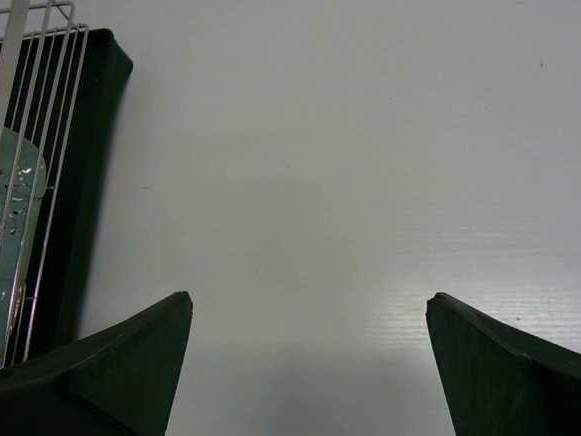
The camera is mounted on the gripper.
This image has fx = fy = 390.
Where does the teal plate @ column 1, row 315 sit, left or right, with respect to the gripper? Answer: Left
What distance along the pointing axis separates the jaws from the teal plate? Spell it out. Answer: Nine centimetres
